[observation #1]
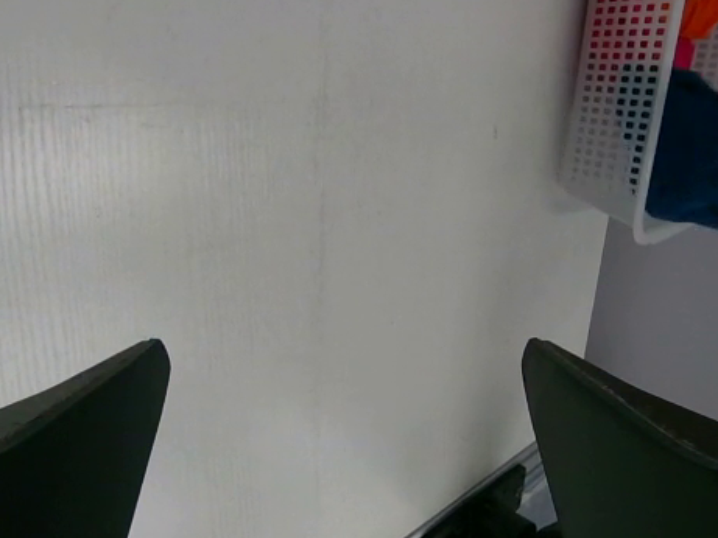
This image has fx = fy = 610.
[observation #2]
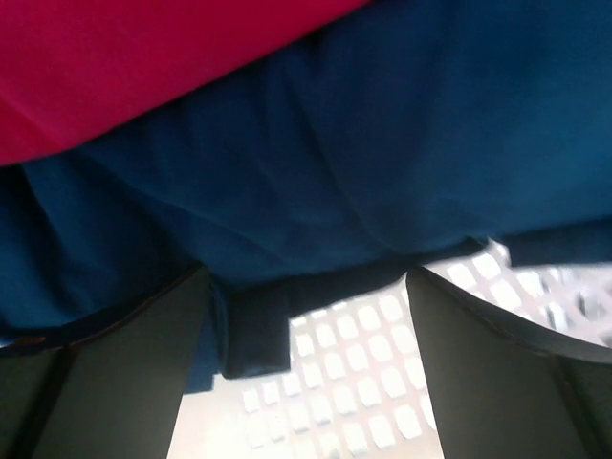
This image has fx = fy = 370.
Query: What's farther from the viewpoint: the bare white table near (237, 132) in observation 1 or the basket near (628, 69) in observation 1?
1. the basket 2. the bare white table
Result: 1
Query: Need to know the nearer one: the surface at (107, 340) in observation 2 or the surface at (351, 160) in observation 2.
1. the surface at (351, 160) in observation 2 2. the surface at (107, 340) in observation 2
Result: 2
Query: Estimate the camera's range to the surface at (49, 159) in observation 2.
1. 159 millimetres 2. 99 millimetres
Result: 2
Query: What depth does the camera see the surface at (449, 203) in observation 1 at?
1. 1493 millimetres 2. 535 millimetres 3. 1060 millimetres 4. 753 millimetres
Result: 2
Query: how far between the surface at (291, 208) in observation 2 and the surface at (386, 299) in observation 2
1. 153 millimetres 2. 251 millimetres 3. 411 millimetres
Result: 1
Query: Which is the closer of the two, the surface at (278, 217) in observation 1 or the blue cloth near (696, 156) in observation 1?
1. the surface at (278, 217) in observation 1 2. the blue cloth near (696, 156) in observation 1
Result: 1
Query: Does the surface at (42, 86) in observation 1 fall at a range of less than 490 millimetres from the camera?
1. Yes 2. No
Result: 1
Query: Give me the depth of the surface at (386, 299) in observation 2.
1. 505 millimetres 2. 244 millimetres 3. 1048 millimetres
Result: 2
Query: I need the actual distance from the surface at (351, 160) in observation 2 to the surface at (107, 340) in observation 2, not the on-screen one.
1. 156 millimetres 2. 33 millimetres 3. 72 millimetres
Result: 3
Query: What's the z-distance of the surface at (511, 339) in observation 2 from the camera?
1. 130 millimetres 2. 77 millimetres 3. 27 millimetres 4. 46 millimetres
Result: 2
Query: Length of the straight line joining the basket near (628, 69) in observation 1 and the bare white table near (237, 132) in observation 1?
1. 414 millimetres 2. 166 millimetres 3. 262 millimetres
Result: 1
